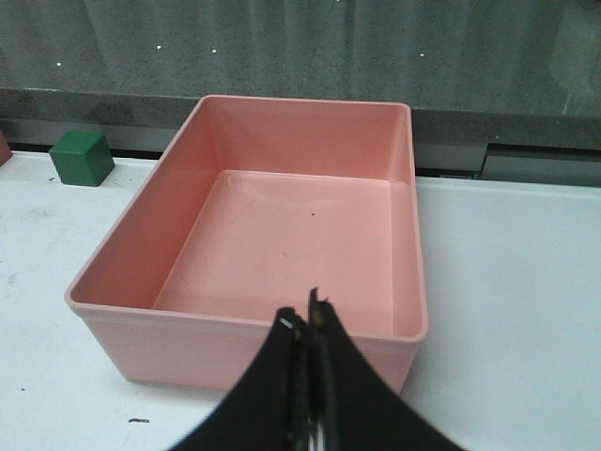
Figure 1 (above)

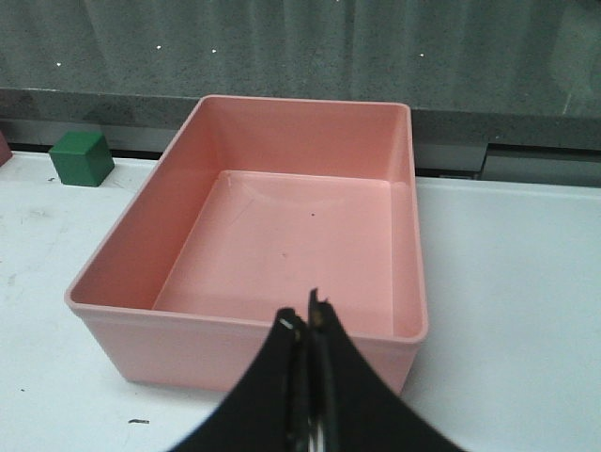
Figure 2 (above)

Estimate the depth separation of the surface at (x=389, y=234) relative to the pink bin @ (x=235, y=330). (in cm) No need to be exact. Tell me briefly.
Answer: Estimated 20 cm.
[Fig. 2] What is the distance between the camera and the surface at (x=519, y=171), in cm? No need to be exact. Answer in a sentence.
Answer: The camera is 58 cm from the surface at (x=519, y=171).
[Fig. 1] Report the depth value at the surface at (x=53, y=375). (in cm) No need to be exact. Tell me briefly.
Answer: Maybe 38 cm.
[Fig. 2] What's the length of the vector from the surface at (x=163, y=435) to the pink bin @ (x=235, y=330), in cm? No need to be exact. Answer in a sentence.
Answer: They're about 11 cm apart.
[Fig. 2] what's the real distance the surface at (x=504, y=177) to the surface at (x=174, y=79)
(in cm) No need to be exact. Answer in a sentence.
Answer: They're about 44 cm apart.
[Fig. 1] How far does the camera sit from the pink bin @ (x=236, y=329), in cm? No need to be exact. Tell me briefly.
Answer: About 30 cm from the camera.
